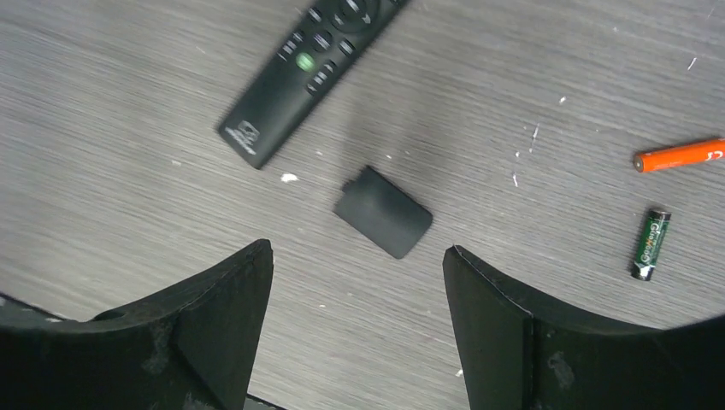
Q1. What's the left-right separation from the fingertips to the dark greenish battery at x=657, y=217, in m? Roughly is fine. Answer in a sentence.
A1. The lateral offset of the dark greenish battery at x=657, y=217 from the gripper fingertips is 0.17 m right.

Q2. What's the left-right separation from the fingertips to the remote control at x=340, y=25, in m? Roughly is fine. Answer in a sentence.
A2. The lateral offset of the remote control at x=340, y=25 from the gripper fingertips is 0.01 m left.

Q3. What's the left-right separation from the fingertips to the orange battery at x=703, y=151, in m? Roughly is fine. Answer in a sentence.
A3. The lateral offset of the orange battery at x=703, y=151 from the gripper fingertips is 0.18 m right.

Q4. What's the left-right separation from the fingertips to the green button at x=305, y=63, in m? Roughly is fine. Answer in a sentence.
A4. The lateral offset of the green button at x=305, y=63 from the gripper fingertips is 0.03 m left.

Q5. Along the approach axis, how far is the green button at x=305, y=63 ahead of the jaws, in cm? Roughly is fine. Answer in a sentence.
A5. The gripper's remaining advance to be level with the green button at x=305, y=63 is 11 cm.

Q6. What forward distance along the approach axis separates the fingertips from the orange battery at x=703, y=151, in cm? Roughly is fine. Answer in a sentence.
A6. The orange battery at x=703, y=151 lies ahead of the gripper tips, along the gripper axis, by 6 cm.

